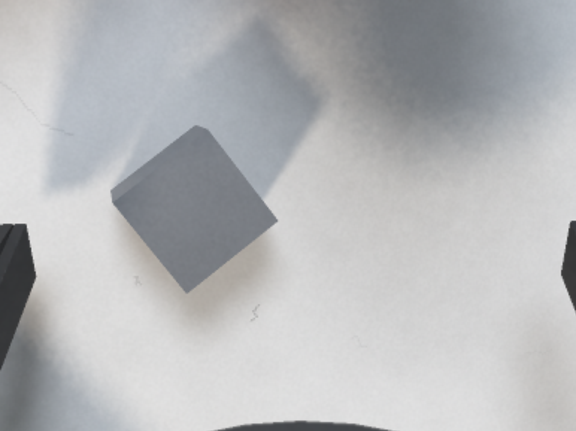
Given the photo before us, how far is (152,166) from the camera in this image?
0.176 meters

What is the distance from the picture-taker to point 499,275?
208mm

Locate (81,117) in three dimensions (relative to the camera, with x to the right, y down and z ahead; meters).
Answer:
(-0.041, -0.019, 0.186)

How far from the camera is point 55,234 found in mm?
188

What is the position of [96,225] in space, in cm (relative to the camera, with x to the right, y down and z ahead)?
(-3.8, 0.2, 19.0)

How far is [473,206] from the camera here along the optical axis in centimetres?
20.5

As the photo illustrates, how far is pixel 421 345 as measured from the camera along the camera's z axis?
0.207 m

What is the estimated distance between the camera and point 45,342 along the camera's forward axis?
0.625 ft

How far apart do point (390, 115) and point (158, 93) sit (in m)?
0.049

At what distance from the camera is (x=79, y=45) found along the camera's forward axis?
184 mm

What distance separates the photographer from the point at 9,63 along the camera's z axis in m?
0.182
